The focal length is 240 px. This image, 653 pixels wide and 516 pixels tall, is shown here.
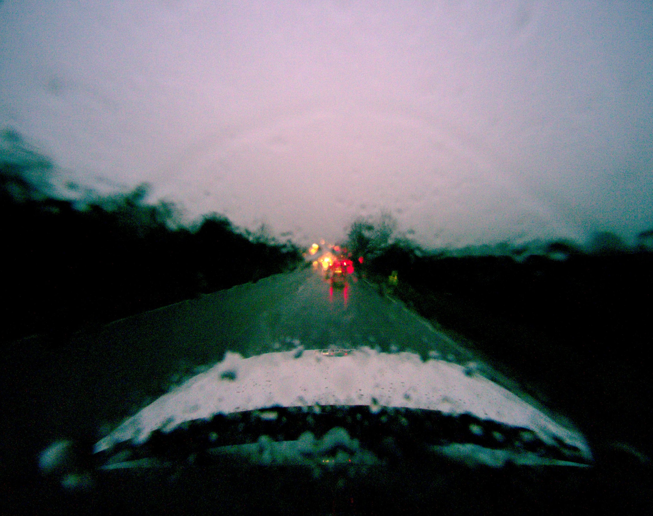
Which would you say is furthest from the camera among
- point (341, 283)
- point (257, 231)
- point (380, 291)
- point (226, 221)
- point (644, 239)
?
point (257, 231)

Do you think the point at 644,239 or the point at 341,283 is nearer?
the point at 644,239

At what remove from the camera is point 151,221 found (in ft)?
50.3

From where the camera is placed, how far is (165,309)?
812cm

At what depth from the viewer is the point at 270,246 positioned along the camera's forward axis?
45.0m

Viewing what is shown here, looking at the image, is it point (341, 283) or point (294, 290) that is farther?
point (341, 283)

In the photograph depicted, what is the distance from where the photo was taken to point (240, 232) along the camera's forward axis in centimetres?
2887

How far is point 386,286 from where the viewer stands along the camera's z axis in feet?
41.0

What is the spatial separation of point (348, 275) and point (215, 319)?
13.1m

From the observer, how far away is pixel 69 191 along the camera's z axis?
999cm

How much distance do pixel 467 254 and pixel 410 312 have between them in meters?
8.86

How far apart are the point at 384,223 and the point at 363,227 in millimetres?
13450

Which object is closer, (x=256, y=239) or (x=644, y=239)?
(x=644, y=239)

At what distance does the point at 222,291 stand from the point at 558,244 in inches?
509

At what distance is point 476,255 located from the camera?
13206 millimetres

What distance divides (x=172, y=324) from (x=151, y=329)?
1.41 feet

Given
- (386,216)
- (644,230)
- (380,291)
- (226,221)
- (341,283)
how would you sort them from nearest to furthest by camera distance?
(644,230)
(380,291)
(341,283)
(226,221)
(386,216)

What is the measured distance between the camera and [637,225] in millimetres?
5458

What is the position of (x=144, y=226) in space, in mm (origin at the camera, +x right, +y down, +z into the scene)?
(-12380, -1963, 16228)

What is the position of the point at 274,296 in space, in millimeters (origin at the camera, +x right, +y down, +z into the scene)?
(-2277, 1584, 9821)

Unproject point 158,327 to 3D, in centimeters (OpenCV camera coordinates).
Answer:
(-407, 164, 575)

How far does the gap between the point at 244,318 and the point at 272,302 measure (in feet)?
7.31

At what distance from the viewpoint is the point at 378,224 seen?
34.3 metres
